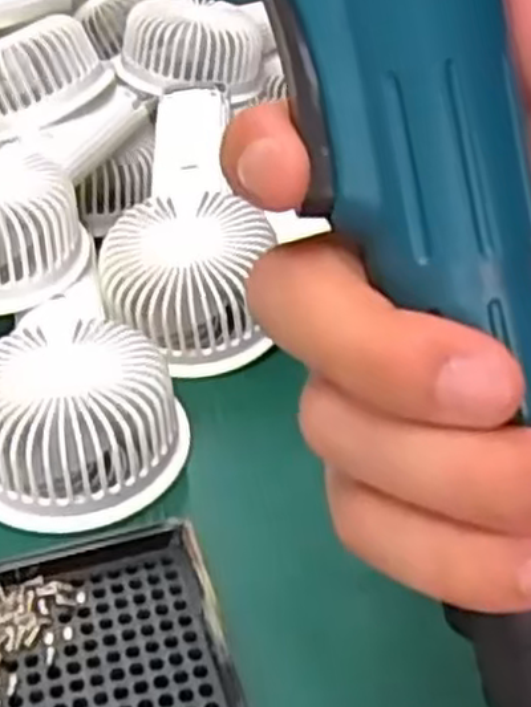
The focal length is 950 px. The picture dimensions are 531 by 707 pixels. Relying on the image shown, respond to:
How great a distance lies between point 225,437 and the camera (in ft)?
1.310

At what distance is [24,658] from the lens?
11.71 inches

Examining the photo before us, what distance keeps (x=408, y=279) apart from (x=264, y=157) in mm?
34

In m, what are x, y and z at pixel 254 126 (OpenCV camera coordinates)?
(-0.002, -0.042, 0.172)

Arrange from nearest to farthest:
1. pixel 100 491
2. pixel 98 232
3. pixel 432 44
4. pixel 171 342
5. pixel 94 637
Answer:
pixel 432 44, pixel 94 637, pixel 100 491, pixel 171 342, pixel 98 232

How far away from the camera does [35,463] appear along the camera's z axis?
34.9 cm

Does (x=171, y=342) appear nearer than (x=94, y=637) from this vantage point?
No

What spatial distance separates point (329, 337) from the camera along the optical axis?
167 millimetres

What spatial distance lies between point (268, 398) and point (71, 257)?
0.107m

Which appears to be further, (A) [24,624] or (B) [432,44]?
(A) [24,624]

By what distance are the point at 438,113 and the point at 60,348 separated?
235mm

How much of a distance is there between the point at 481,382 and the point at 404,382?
1.3 cm

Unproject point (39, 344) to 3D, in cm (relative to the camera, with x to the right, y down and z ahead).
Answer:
(-8.9, -0.4, 37.0)

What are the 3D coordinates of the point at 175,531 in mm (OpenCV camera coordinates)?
(-31, 59, 327)

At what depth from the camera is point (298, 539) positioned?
37.4 cm

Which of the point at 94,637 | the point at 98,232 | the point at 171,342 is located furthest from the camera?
the point at 98,232

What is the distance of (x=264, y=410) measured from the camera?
16.11 inches

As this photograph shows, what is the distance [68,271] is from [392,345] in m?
0.274

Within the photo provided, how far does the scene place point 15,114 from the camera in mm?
453

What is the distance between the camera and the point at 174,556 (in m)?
0.327

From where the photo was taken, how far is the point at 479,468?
0.545 feet

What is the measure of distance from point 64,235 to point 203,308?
0.070 m

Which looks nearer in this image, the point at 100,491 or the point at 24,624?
the point at 24,624
